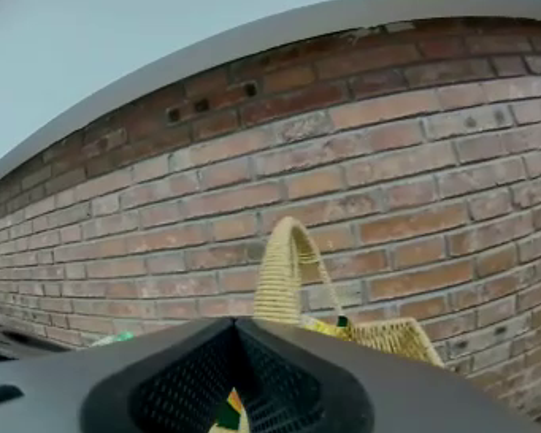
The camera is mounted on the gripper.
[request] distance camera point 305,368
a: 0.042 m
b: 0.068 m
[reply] b: 0.068 m
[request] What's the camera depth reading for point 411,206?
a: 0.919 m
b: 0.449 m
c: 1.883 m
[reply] b: 0.449 m
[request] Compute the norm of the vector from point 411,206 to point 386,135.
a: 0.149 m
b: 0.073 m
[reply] a: 0.149 m
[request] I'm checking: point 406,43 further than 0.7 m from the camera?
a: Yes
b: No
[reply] b: No
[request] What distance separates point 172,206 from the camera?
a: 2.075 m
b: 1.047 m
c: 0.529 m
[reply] c: 0.529 m
